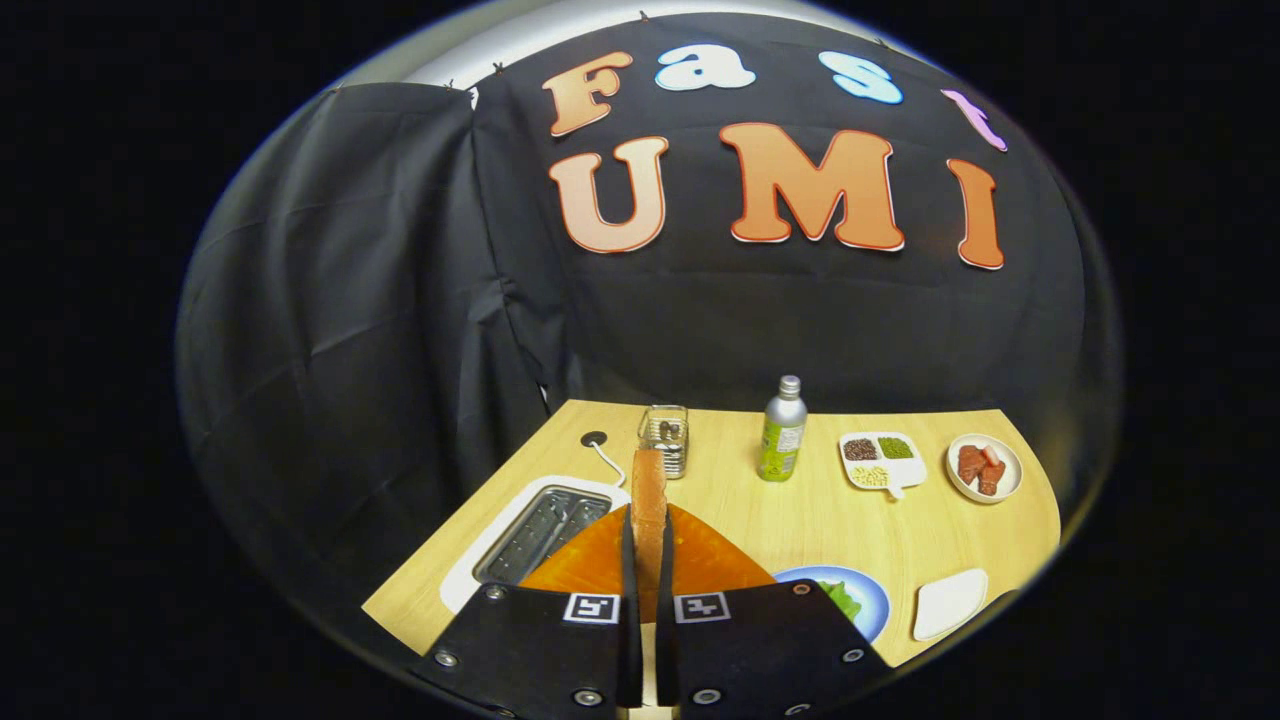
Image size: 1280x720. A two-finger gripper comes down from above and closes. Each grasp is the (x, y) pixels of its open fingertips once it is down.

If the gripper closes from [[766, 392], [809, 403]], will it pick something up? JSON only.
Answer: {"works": true}

